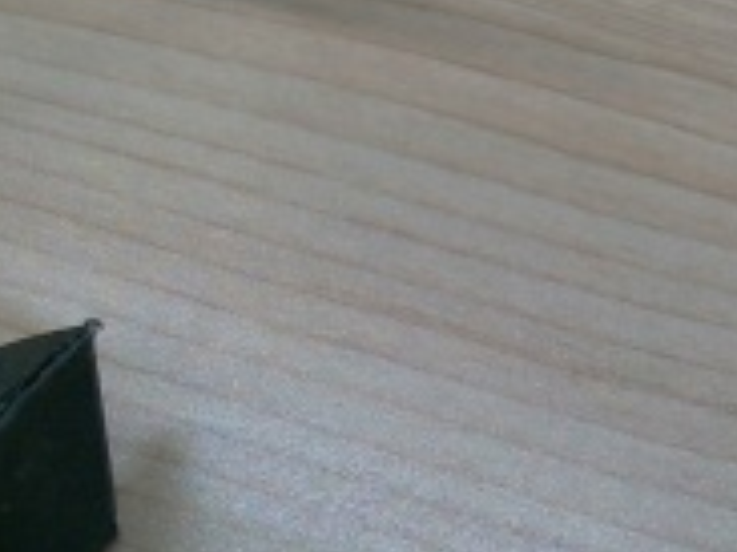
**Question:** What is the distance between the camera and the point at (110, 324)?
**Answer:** The camera is 111 mm from the point at (110, 324).

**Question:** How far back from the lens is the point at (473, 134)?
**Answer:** Looks like 119 mm.

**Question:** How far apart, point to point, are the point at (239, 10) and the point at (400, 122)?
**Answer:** About 32 mm.

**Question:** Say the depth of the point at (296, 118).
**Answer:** It's about 123 mm away.

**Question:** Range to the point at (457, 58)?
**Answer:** Depth: 125 mm.

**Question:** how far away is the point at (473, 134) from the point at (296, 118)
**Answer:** About 25 mm.

